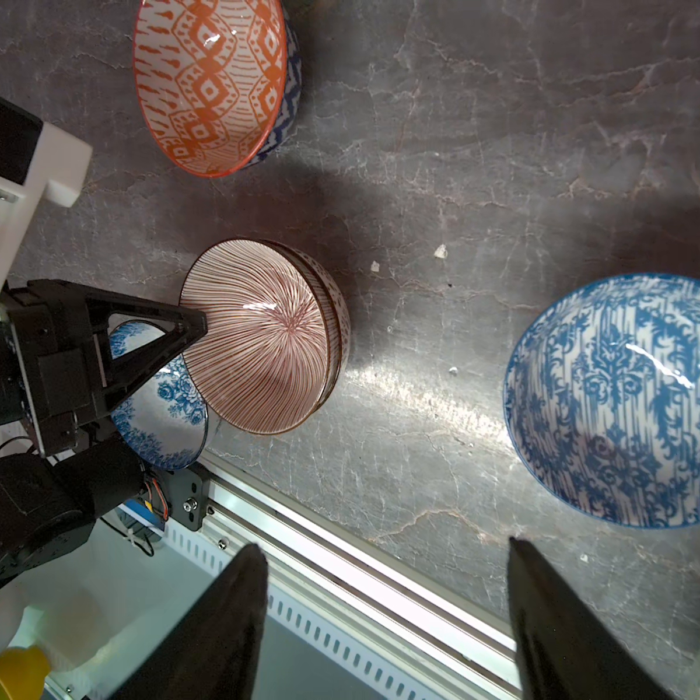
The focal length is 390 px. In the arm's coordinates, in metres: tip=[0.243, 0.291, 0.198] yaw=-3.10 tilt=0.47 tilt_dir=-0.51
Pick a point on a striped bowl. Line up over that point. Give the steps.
Striped bowl: at (265, 366)
Spot straight below the gripper: (496, 364)
Error right in the image ≈ -0.154 m
Error up in the image ≈ -0.007 m
Image right, in the arm's axes = (cos(yaw), sin(yaw)) = (cos(-3.10), sin(-3.10)) = (-0.999, -0.042)
Image up, in the arm's axes = (-sin(yaw), cos(yaw)) = (0.042, -0.999)
Move = error right × image right + error up × image up = -0.154 × (-0.999, -0.042) + (-0.007) × (0.042, -0.999) = (0.154, 0.013) m
New position = tip + move = (0.243, 0.291) + (0.154, 0.013) = (0.397, 0.304) m
Distance to move = √(0.154² + 0.013²) = 0.155 m
Lined up to begin with (within 0.02 m)? 0.155 ≥ 0.02, so no
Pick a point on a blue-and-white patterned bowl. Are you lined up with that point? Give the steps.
Blue-and-white patterned bowl: at (654, 395)
Spot straight below the gripper: (496, 364)
Error right in the image ≈ 0.087 m
Error up in the image ≈ -0.004 m
Image right, in the arm's axes = (cos(yaw), sin(yaw)) = (cos(-3.10), sin(-3.10)) = (-0.999, -0.042)
Image up, in the arm's axes = (-sin(yaw), cos(yaw)) = (0.042, -0.999)
Move = error right × image right + error up × image up = 0.087 × (-0.999, -0.042) + (-0.004) × (0.042, -0.999) = (-0.087, 0.000) m
New position = tip + move = (0.243, 0.291) + (-0.087, 0.000) = (0.156, 0.291) m
Distance to move = √((-0.087)² + 0.000²) = 0.087 m
Lined up (within 0.02 m)? 0.087 ≥ 0.02, so no
